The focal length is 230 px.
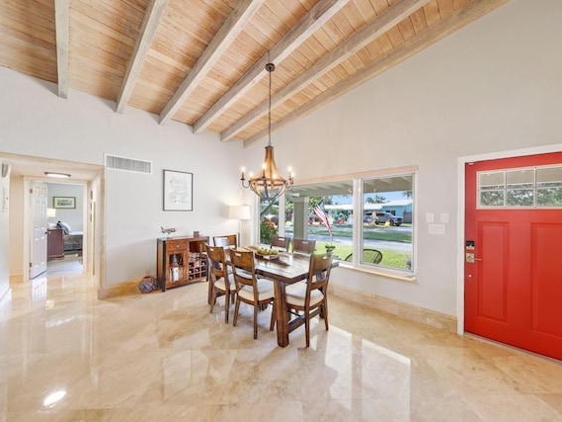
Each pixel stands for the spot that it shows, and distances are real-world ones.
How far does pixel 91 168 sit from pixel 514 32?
5668 millimetres

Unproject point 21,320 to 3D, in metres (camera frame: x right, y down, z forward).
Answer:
(-3.21, 1.36, 3.05)

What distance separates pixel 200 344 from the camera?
2470 mm

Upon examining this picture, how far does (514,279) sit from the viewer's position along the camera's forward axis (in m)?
2.28

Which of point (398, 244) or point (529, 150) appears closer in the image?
point (529, 150)

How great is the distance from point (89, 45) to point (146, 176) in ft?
6.40

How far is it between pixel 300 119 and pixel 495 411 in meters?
4.32

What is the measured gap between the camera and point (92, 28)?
2.52m

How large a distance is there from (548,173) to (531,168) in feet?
0.42

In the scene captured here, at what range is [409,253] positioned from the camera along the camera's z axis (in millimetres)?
3137

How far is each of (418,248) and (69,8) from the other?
4.50 meters

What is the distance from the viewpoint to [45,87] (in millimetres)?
3360

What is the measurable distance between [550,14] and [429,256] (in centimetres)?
267

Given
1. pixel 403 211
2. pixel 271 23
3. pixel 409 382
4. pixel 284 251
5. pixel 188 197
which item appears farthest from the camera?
pixel 188 197

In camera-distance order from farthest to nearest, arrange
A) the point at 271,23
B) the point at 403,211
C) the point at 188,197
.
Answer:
the point at 188,197
the point at 403,211
the point at 271,23

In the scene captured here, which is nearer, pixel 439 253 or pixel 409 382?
pixel 409 382

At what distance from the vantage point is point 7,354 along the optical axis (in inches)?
92.8

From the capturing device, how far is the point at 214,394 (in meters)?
1.80

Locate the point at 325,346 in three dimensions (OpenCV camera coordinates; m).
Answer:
(0.48, 1.42, 2.39)

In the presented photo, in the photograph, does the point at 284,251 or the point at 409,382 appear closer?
the point at 409,382

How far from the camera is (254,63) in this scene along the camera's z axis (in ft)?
10.1

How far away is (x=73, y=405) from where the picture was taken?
1744mm

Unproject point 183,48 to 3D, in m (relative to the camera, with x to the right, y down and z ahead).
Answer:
(-1.14, -1.91, 2.79)
